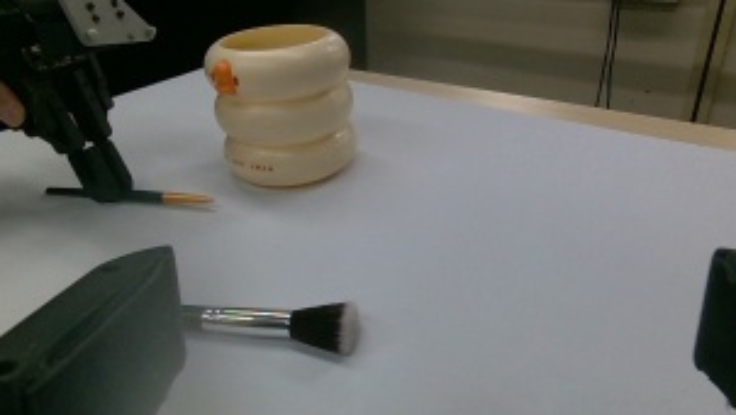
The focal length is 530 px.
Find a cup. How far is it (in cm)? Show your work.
Position in the image: (276, 67)
Edge pixels: (216, 111), (352, 99)
Size in pixels = √((352 - 216)² + (111 - 99)²) = 137 px
Actual size ≈ 9.6 cm
Depth = focal length · actual size / size in pixels = 530 · 9.6 / 137 = 37.1 cm
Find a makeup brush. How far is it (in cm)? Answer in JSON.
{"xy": [320, 325], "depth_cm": 24.3}
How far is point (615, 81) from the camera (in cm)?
145.7
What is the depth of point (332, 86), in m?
0.37
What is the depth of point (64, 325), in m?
0.06
